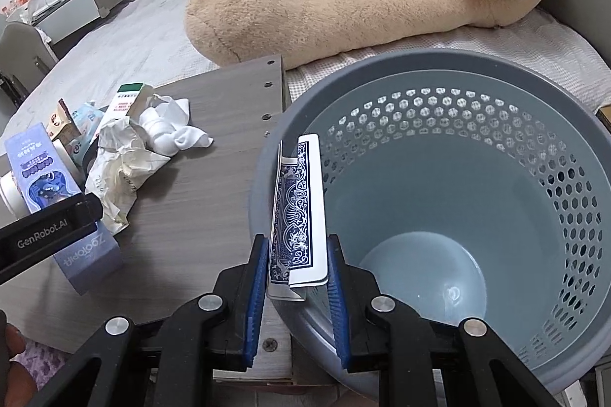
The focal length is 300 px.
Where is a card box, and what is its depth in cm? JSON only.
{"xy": [300, 215], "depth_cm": 13.3}
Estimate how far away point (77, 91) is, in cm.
70.5
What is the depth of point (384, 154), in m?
0.29
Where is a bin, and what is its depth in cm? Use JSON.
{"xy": [540, 117], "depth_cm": 19.2}
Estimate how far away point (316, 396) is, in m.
0.57
